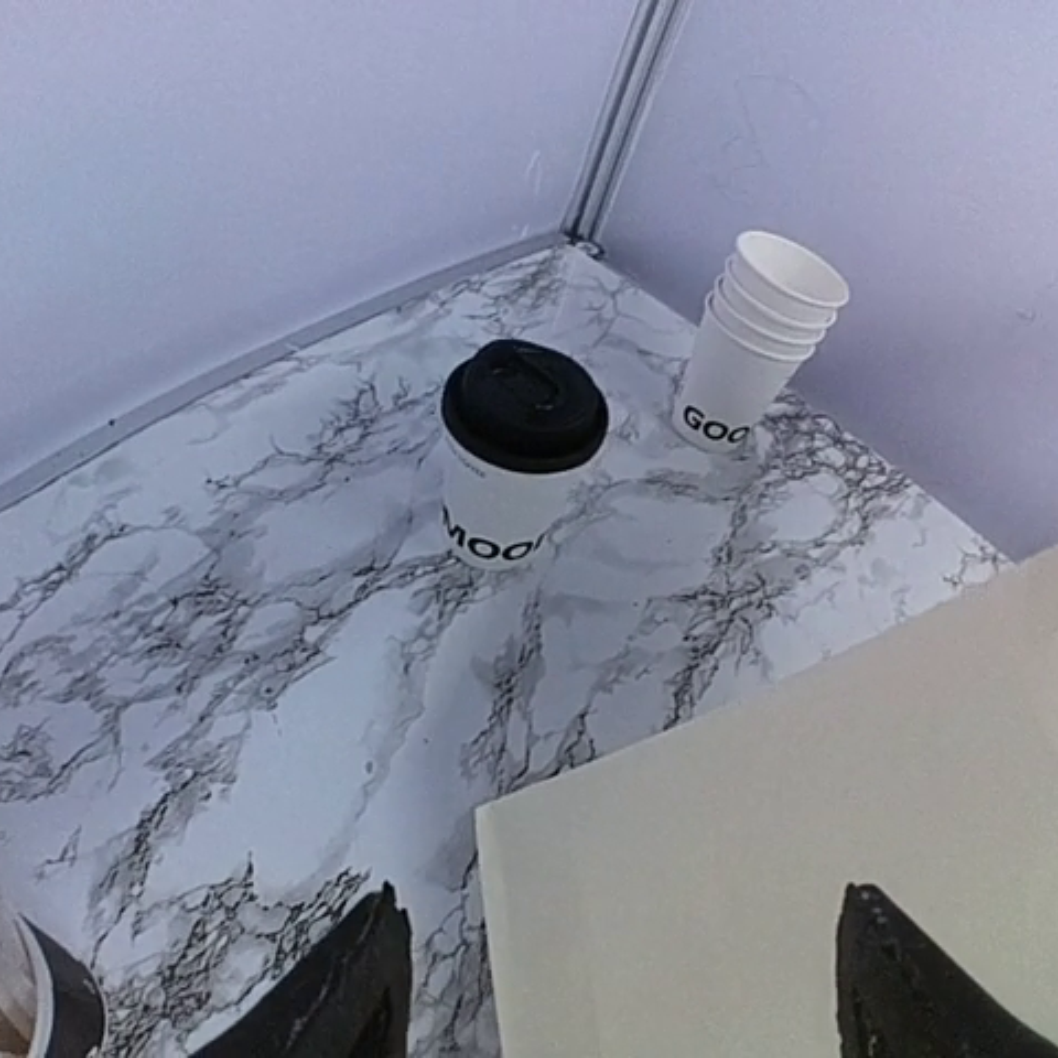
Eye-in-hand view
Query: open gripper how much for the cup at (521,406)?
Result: 3.1 inches.
